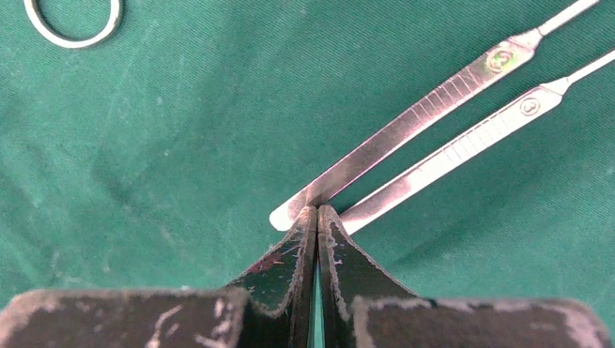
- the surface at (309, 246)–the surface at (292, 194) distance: 5 cm.
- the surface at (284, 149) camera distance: 14 cm.
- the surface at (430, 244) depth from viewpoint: 15 cm.
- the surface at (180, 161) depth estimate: 15 cm.
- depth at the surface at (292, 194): 15 cm.
